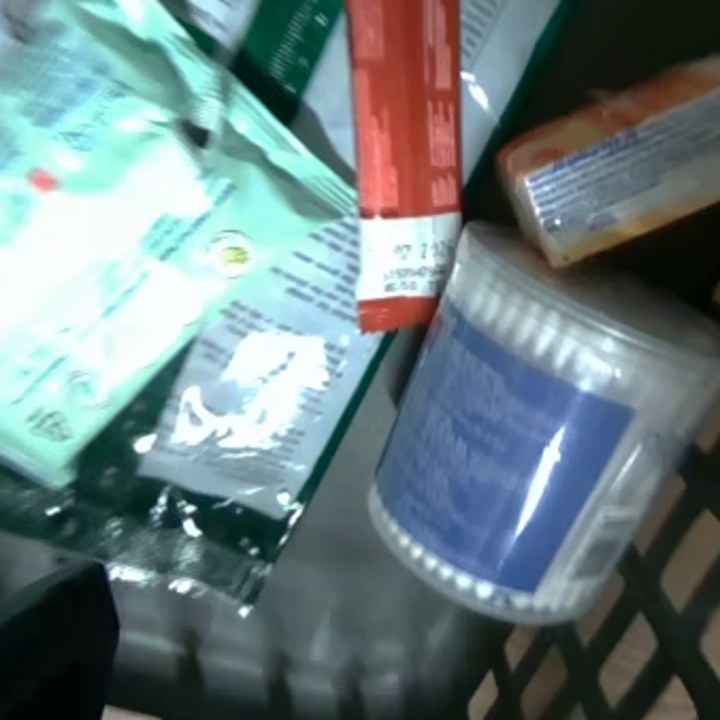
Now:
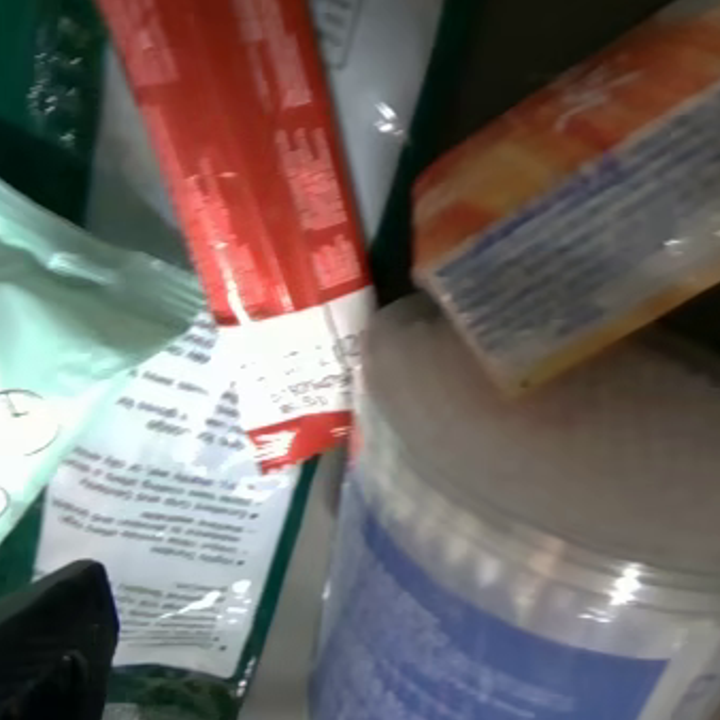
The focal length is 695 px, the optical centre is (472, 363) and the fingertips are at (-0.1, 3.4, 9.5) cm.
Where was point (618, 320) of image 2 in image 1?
[626, 227]
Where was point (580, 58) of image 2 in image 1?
[611, 91]
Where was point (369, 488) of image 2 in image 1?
[465, 304]
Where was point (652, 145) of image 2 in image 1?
[656, 127]
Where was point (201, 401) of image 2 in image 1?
[327, 278]
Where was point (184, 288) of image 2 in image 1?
[343, 192]
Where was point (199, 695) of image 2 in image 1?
[253, 533]
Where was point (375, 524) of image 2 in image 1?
[467, 326]
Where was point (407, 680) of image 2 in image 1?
[475, 425]
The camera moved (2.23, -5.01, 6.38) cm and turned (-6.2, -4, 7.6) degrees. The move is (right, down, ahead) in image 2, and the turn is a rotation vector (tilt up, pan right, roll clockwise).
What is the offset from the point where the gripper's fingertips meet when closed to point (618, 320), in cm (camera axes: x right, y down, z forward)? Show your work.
Match in image 1: (626, 227)
Lens distortion: small
Corrected for the turn = (626, 227) rotated by (6.2, 4, -7.6) degrees = (658, 120)
Shift in y = 120 - 320 = -200 px
Pixels from centre = 120 - 363 = -243 px
Depth = (focal length * move down - pixels from centre * move ahead) / shift = (695 * (-5.01) - (-243) * 6.38) / (-200) = (-3481.95 - (-1550.34)) / (-200) = -1931.61 / (-200) = 9.7 cm
Right of the camera = (x - centre x) * depth / focal length = (618 - 472) * 9.7 / 695 = 2.0 cm
Down from the camera = (y - centre y) * depth / focal length = (320 - 363) * 9.7 / 695 = -0.6 cm
Offset = (right, down, depth) - fingertips = (2.0, -0.6, 9.7) - (-0.1, 3.4, 9.5) = (2.1, -4.0, 0.2) cm
Would closing now pinch that exact spot? no
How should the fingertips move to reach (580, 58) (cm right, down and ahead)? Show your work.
Match in image 1: (611, 91)
Lens distortion: small
Corrected for the turn = (611, 91) rotated by (6.2, 4, -7.6) degrees = (626, -26)
Shift in y = -26 - 58 = -84 px
Pixels from centre = -26 - 363 = -389 px
Depth = (focal length * move down - pixels from centre * move ahead) / shift = (695 * (-5.01) - (-389) * 6.38) / (-84) = (-3481.95 - (-2481.82)) / (-84) = -1000.13 / (-84) = 11.9 cm
Right of the camera = (x - centre x) * depth / focal length = (580 - 472) * 11.9 / 695 = 1.8 cm
Down from the camera = (y - centre y) * depth / focal length = (58 - 363) * 11.9 / 695 = -5.2 cm
Offset = (right, down, depth) - fingertips = (1.8, -5.2, 11.9) - (-0.1, 3.4, 9.5) = (1.9, -8.6, 2.4) cm
Would closing now pinch that exact spot? no
